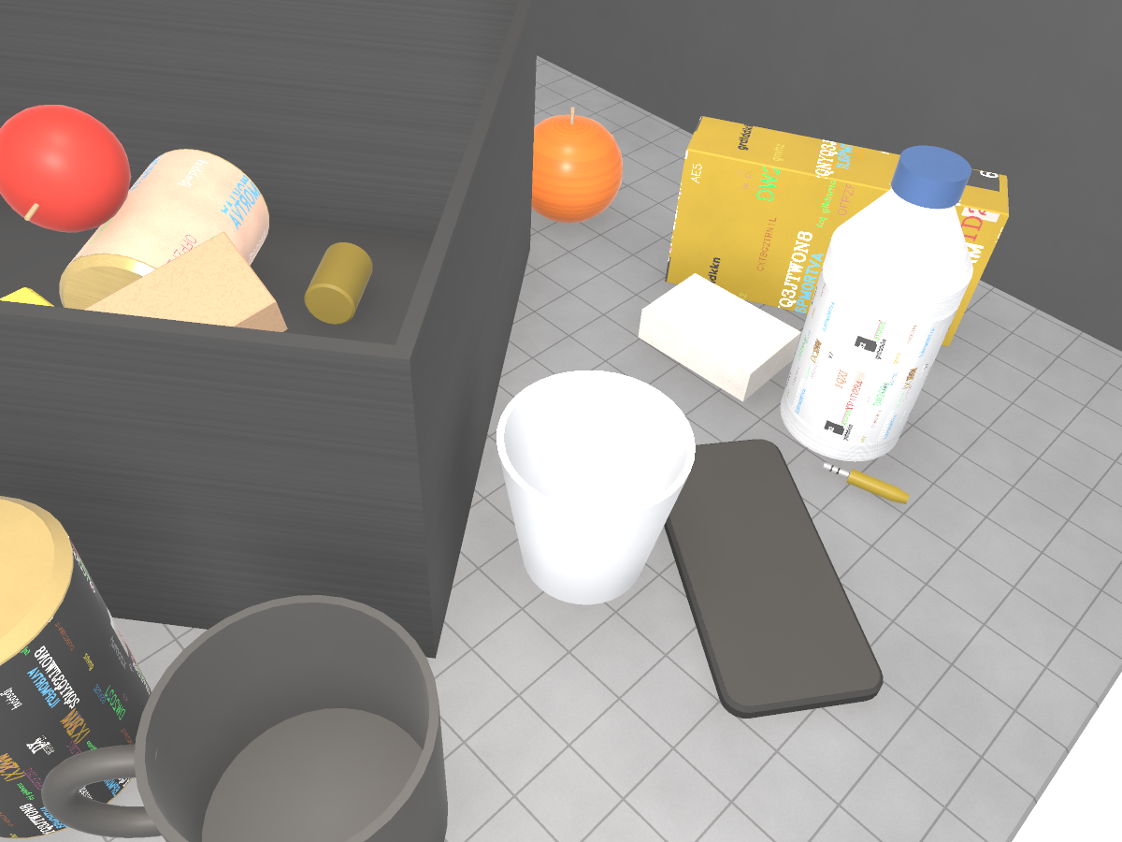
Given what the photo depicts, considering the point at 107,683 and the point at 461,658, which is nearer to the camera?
the point at 107,683

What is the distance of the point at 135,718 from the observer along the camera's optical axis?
0.342 m

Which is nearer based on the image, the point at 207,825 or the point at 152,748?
the point at 152,748

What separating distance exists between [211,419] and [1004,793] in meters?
0.330

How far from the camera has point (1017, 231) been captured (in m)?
0.759

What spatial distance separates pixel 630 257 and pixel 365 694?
344 mm

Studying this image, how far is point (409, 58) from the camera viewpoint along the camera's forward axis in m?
0.516

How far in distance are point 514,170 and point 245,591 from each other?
0.243 meters

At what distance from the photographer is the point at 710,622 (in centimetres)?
40.5

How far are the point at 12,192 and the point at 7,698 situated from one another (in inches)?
10.73

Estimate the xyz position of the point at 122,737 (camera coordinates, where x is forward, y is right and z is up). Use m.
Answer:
(0.335, -0.158, -0.114)

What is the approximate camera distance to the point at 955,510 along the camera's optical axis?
468 millimetres

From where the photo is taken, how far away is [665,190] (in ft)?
2.175

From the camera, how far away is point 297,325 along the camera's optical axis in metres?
0.536

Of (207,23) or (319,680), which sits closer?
(319,680)

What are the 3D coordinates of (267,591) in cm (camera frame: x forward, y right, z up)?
(37.2, -11.7, -6.8)

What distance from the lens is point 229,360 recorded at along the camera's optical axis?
11.11 inches
